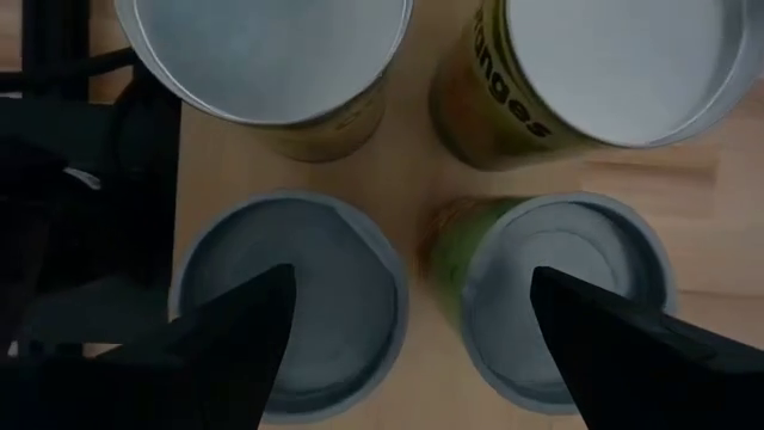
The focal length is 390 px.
1. Distance from the end of the fingers to the can at (497, 237), please. (in cm) Just the number.
2.6
